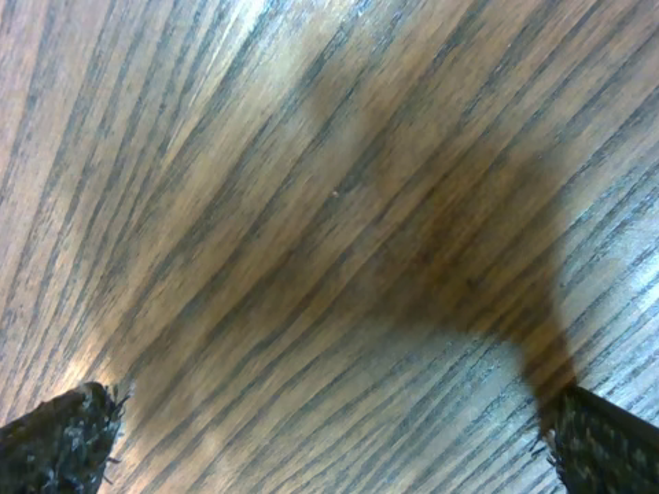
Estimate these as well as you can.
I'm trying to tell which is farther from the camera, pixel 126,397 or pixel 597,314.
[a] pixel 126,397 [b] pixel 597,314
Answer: [a] pixel 126,397
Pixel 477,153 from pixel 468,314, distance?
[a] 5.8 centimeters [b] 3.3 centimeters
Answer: [b] 3.3 centimeters
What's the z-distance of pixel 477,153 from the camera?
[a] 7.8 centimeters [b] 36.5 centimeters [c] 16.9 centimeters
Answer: [a] 7.8 centimeters
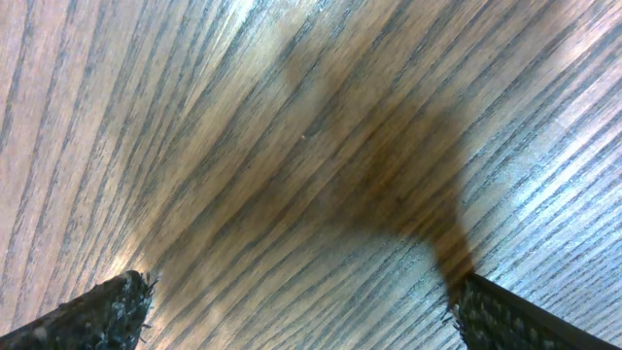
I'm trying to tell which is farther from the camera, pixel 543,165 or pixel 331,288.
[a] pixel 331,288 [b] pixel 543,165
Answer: [a] pixel 331,288
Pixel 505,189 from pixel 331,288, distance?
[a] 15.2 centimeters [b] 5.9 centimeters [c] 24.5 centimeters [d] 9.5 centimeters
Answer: [b] 5.9 centimeters
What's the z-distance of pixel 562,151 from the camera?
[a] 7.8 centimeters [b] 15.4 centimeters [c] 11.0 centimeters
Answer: [a] 7.8 centimeters
